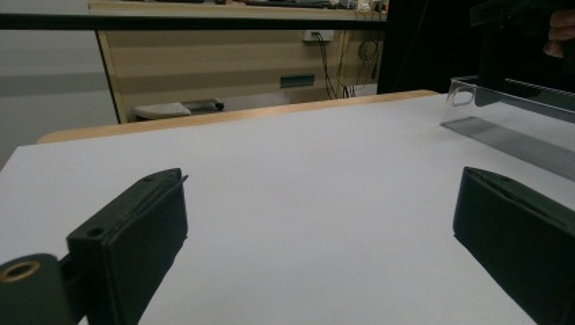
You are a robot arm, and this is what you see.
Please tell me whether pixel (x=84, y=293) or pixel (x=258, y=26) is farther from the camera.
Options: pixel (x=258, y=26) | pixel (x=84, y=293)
pixel (x=258, y=26)

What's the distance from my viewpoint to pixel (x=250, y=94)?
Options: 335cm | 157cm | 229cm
157cm

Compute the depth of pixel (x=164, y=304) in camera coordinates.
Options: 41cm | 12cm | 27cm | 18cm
18cm

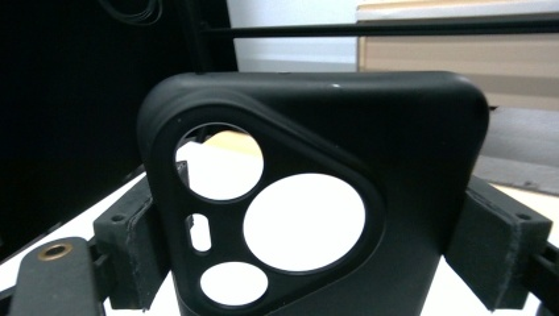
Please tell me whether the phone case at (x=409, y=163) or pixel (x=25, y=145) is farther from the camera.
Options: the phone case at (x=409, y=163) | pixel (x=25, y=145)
pixel (x=25, y=145)

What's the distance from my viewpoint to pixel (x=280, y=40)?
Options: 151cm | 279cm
151cm

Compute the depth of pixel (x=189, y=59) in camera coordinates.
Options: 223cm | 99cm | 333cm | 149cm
149cm

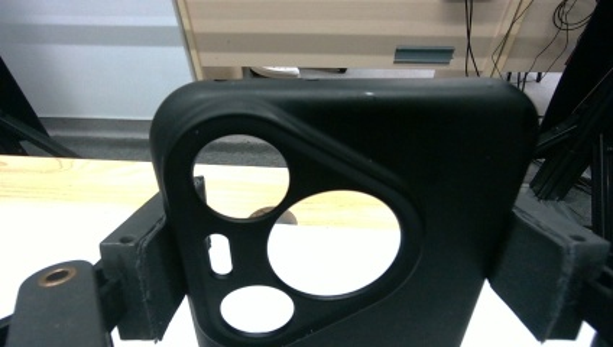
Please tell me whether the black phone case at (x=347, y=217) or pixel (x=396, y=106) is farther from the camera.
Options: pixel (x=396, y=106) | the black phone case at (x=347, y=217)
the black phone case at (x=347, y=217)

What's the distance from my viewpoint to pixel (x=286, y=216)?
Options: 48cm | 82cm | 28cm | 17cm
28cm

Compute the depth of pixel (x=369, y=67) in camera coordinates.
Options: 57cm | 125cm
125cm

